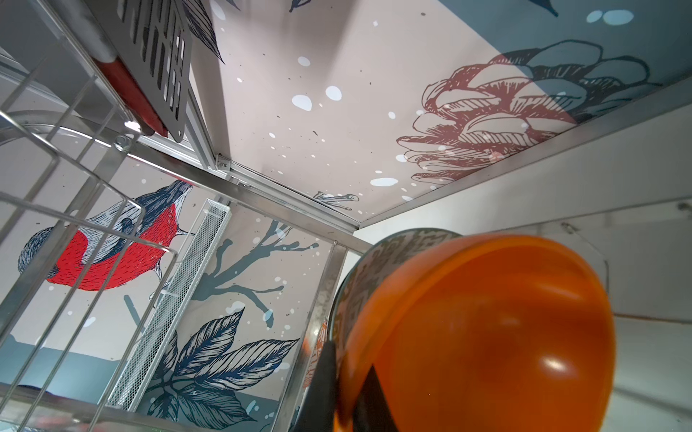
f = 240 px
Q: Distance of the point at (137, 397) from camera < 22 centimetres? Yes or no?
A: no
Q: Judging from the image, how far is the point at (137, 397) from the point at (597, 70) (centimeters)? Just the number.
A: 83.1
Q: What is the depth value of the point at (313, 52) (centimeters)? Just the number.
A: 28.2
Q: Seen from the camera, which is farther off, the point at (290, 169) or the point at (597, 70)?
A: point at (290, 169)
